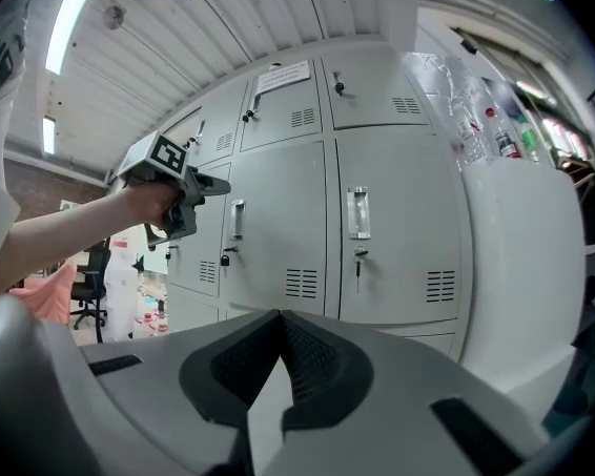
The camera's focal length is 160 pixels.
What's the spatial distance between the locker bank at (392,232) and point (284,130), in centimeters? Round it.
~39 cm

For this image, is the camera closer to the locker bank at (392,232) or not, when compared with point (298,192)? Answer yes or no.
yes

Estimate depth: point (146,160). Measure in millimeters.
~140 mm

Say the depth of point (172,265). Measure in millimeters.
~481 mm

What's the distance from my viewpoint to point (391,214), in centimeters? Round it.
~30 cm

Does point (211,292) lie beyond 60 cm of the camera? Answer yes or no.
no

